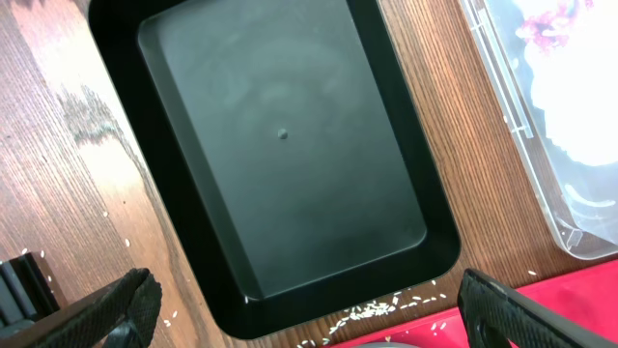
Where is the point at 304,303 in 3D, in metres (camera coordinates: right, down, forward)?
(-0.004, 0.103, 0.250)

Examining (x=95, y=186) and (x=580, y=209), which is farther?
(x=95, y=186)

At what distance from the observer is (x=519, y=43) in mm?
233

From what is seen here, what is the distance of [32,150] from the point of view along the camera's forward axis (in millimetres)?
269

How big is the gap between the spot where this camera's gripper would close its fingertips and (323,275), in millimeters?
180

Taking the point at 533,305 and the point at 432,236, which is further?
the point at 432,236

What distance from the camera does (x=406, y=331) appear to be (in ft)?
0.879

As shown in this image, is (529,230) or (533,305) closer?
(533,305)

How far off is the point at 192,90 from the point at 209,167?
2.53 inches

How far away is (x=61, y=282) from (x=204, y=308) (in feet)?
0.436

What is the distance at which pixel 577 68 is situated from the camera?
0.227 m

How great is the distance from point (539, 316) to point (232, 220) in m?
0.231

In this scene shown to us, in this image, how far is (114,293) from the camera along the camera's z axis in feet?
0.249

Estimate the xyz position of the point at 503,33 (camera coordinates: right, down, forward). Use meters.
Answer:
(0.146, -0.106, 0.234)

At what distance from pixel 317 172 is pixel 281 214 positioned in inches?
1.81

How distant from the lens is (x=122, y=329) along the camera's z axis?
81 millimetres

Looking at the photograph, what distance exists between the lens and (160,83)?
0.256m

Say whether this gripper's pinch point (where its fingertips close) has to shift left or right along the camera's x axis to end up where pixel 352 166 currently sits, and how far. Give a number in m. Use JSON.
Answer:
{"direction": "right", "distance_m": 0.036}

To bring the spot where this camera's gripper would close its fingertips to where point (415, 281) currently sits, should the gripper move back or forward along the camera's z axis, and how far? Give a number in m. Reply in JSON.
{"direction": "forward", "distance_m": 0.129}

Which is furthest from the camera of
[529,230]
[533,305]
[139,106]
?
[529,230]

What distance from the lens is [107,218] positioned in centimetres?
27.3

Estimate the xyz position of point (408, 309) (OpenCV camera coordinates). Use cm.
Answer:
(8.5, 11.7, 26.9)

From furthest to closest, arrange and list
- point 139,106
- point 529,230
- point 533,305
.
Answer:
point 529,230 → point 139,106 → point 533,305

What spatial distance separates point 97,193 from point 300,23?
0.739 feet

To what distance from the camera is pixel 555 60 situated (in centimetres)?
22.9

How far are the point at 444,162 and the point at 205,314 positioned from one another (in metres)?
0.244

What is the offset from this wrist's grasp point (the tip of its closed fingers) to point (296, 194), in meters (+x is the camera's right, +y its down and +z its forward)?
(-0.010, -0.017, 0.165)
